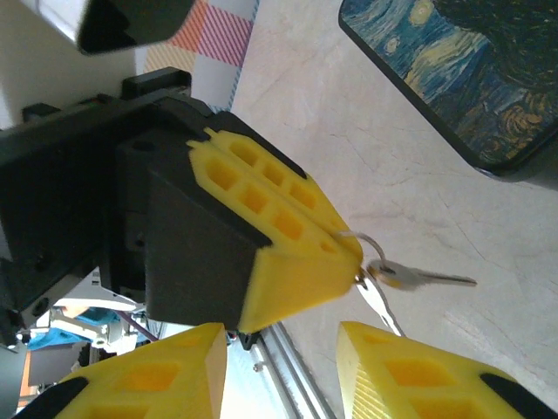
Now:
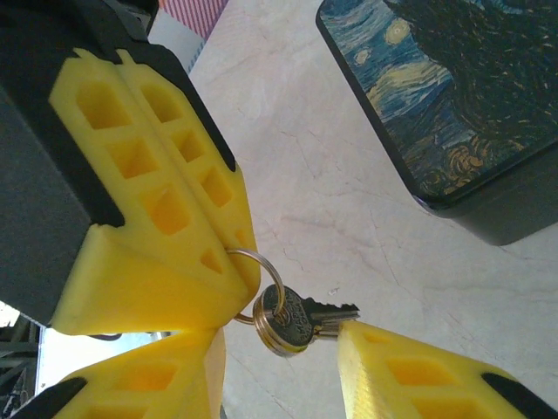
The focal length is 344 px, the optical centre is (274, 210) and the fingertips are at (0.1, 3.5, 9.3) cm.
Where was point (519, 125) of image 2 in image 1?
out of view
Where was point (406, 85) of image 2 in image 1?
[443, 60]
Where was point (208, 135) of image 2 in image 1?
[279, 160]
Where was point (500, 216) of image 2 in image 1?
out of view
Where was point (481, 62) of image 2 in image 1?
[517, 16]
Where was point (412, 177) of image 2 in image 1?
[470, 150]
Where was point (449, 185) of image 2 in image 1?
[510, 149]
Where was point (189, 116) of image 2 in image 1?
[262, 152]
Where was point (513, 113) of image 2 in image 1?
out of view
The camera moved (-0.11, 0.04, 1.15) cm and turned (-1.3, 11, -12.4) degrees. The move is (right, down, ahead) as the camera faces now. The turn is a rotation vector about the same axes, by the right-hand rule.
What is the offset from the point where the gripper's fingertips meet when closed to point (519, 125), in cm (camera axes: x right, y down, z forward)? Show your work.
Match in image 1: out of view, so can't triangulate
Depth by eye ≈ 12.3 cm
Right of the camera ≈ 8.9 cm
Down from the camera ≈ -3.1 cm
From the fingertips = (right, down, depth) - fingertips = (8.9, -3.1, 12.3) - (0.1, 3.5, 9.3) = (8.8, -6.6, 3.0) cm
Between the fingers? no
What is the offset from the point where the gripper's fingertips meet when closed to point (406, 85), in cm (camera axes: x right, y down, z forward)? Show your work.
Match in image 1: (443, 60)
Lens distortion: small
Corrected for the turn = (443, 60) rotated by (1.3, -11, 12.4) degrees = (395, 93)
Disparity in x = 395 - 406 = -11 px
Pixels from centre = 395 - 274 = 121 px
Depth = (focal length · move right - pixels from centre · move ahead) / disparity = (344 · (-0.11) - 121 · 1.15) / (-11) = (-37.84 - 139.15) / (-11) = -176.99 / (-11) = 16.1 cm
Right of the camera = (x - centre x) · depth / focal length = (406 - 274) · 16.1 / 344 = 6.2 cm
Down from the camera = (y - centre y) · depth / focal length = (85 - 210) · 16.1 / 344 = -5.9 cm
From the fingertips = (right, down, depth) - fingertips = (6.2, -5.9, 16.1) - (0.1, 3.5, 9.3) = (6.1, -9.4, 6.8) cm
Between the fingers? no
